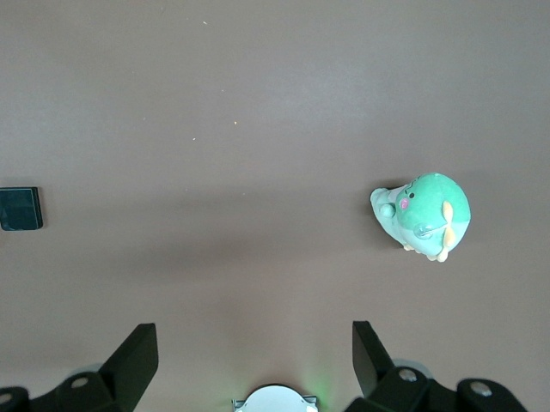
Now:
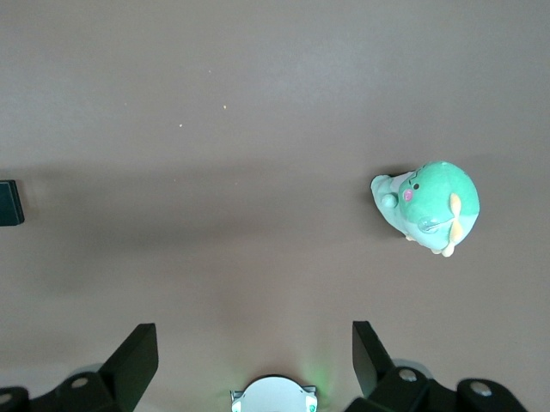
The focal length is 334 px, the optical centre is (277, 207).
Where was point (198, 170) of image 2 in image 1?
[209, 180]
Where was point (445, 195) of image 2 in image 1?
[438, 203]
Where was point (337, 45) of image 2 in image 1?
[339, 69]
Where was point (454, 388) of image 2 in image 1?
on the gripper
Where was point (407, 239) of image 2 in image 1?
[405, 249]
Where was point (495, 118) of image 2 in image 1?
[485, 136]
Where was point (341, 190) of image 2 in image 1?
[342, 201]
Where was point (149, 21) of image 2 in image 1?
[170, 46]
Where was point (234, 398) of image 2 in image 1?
[235, 408]
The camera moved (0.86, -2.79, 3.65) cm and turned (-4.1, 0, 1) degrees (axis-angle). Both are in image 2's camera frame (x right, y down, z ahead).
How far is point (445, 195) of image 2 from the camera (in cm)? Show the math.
Match in image 1: (438, 203)
Lens distortion: small
With the camera's turn undone = (438, 203) rotated by (4.1, 0, -1) degrees = (438, 176)
Parallax in y = 176 - 195 = -19 px
Pixels from centre = 176 - 207 = -31 px
Depth = (focal length * move down - pixels from centre * move ahead) / parallax = (334 * (-2.79) - (-31) * 3.65) / (-19) = (-931.86 - (-113.15)) / (-19) = -818.71 / (-19) = 43.1 cm
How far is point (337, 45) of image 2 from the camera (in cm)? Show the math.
Match in image 1: (339, 69)
Lens distortion: small
With the camera's turn undone = (339, 69) rotated by (4.1, 0, -1) degrees = (338, 39)
Parallax in y = 39 - 45 = -6 px, too small to triangulate
Depth ~ 53.7 cm
